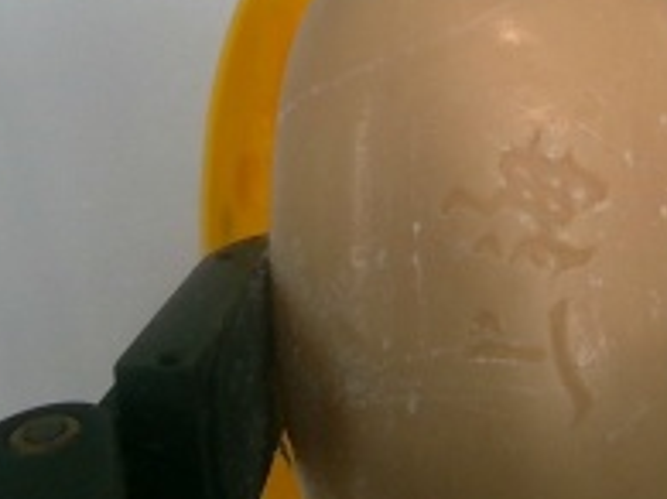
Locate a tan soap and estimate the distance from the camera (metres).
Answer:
[514,285], 0.064 metres

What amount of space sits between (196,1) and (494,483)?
140 millimetres

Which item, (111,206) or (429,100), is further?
(111,206)

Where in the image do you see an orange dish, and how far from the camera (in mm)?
(241, 148), 123 mm

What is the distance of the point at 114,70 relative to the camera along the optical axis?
0.176 meters

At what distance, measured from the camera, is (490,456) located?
66 millimetres

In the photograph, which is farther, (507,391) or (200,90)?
(200,90)

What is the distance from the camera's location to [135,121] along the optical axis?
17.5 cm

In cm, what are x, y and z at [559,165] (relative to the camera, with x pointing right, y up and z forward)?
(2.0, 0.7, 6.4)

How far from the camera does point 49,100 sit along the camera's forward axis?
0.583 feet

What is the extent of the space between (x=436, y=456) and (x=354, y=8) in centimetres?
4.3

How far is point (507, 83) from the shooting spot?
2.55 inches

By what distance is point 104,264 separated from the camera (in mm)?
175

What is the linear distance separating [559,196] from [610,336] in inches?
0.53

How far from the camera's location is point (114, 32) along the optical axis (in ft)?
0.579

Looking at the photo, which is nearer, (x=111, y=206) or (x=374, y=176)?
(x=374, y=176)

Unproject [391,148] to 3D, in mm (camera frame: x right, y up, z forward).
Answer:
(5, 9, 67)

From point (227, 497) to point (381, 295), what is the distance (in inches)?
0.94

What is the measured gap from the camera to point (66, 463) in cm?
6.5
